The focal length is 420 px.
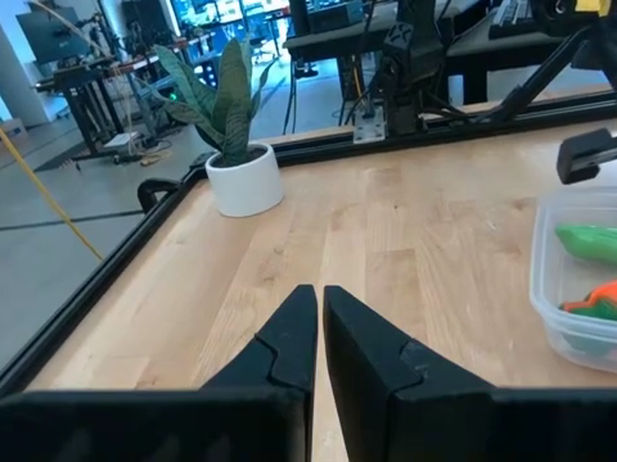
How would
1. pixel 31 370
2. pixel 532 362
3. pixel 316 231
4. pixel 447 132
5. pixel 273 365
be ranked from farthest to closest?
pixel 447 132 > pixel 316 231 > pixel 31 370 > pixel 532 362 > pixel 273 365

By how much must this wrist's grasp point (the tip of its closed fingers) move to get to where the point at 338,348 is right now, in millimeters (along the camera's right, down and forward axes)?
(3, 5, -20)

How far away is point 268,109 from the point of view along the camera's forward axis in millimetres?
3613

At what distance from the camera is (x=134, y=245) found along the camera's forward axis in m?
0.537

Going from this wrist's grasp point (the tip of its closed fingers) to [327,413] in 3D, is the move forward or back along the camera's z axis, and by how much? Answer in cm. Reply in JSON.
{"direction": "forward", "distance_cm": 16.8}

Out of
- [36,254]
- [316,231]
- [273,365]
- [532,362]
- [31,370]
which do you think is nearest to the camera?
[273,365]

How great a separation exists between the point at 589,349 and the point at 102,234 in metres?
2.705

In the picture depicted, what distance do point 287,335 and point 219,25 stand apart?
471.3 cm

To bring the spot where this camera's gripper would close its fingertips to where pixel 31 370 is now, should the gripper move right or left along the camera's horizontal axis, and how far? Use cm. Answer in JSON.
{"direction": "left", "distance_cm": 25.8}

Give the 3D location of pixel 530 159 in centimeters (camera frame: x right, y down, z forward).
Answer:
(27.8, -9.0, 53.8)

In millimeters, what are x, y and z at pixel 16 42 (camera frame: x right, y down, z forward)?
(-3485, -2247, 4725)

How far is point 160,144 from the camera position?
4038 millimetres

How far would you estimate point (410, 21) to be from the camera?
0.570m

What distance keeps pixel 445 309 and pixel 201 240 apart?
31.6 cm

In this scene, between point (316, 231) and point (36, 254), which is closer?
point (316, 231)

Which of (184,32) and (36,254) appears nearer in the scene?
(36,254)

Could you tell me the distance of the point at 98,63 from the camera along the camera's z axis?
3.600 metres

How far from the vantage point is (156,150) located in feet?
12.775

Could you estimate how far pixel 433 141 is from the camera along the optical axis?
0.643m

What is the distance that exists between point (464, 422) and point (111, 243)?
103.74 inches

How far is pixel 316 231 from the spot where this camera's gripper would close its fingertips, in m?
0.382

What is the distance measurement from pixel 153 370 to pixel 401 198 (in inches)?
13.39

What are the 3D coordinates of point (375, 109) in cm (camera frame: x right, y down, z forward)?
(12.2, -22.2, 77.0)

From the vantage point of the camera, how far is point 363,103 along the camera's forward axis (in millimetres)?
762

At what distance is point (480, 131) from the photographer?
632mm

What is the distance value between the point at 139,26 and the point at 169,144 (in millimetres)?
1194

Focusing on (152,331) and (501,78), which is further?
(501,78)
